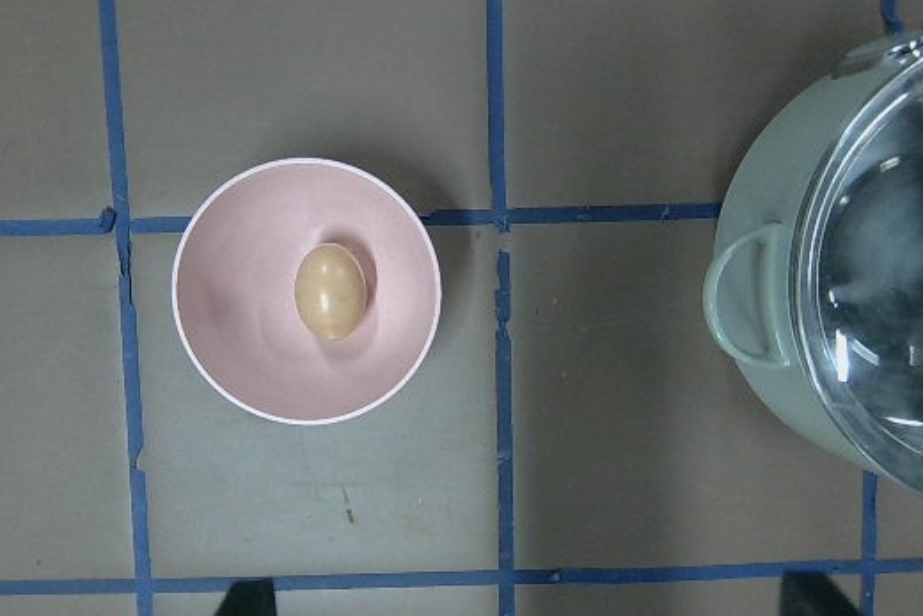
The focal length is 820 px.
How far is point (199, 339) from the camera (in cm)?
47.1
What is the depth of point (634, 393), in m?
0.533
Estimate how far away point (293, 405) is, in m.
0.479
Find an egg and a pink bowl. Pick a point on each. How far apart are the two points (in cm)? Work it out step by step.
Egg: pixel (331, 290), depth ≈ 48.4 cm
Pink bowl: pixel (260, 224), depth ≈ 50.1 cm
Offset in the image plane ≈ 6.1 cm
Depth offset = 50.1 - 48.4 = 1.7 cm
Total distance = sqrt(offset in the image plane^2 + depth offset^2) = sqrt(6.1^2 + 1.7^2) = 6.3 cm
